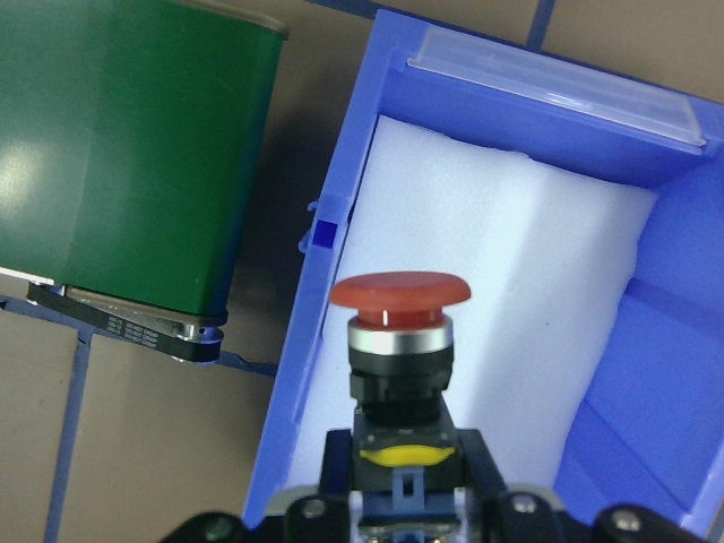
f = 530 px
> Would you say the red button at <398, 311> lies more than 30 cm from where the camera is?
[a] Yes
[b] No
b
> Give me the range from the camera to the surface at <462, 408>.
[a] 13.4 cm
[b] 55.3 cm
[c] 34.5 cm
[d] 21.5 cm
c
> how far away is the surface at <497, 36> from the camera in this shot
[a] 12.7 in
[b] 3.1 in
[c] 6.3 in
a
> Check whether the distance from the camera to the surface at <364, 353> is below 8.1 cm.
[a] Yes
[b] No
b
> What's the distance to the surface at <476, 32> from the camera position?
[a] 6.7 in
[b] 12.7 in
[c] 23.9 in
b
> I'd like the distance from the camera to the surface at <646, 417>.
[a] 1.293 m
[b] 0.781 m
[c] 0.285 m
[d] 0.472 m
c
